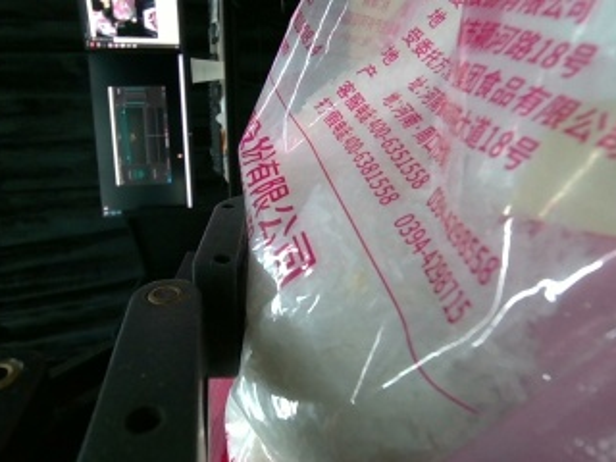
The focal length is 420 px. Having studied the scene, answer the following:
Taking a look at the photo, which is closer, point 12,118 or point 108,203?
point 108,203

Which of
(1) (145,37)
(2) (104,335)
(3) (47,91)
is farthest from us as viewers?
(2) (104,335)

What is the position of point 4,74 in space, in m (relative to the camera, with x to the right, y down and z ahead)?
(-1.750, -0.906, 2.320)

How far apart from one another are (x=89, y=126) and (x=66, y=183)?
394 millimetres

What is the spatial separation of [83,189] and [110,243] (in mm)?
378

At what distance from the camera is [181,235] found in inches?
80.20

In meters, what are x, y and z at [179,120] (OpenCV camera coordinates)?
(-0.597, -0.515, 1.919)

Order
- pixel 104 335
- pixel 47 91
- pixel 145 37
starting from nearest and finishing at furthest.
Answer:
1. pixel 145 37
2. pixel 47 91
3. pixel 104 335

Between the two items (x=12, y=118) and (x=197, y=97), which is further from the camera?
(x=12, y=118)

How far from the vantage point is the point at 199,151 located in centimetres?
195.1

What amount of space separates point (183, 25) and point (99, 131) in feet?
2.033

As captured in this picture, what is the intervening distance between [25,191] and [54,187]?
0.176 meters

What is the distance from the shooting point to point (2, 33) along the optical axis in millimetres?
2268

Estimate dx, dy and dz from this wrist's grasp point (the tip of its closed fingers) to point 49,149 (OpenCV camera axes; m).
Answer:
(-1.577, -0.499, 2.346)

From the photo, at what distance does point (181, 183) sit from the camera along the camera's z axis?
2000 millimetres

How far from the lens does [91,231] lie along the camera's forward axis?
2.628 metres

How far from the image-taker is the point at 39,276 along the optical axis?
2657 millimetres

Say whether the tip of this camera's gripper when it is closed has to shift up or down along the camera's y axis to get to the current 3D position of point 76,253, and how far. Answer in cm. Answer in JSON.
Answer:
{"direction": "down", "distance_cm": 14.2}

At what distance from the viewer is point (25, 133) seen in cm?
241.7

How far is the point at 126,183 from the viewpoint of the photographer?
6.468 ft

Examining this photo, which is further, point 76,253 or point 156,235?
point 76,253

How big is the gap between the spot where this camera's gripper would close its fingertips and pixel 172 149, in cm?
198.9

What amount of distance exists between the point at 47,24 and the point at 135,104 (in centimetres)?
99.2

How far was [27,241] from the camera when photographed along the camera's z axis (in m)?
2.591

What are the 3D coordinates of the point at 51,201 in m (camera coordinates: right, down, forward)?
(-1.613, -0.187, 2.543)

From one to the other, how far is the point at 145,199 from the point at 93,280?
1064mm
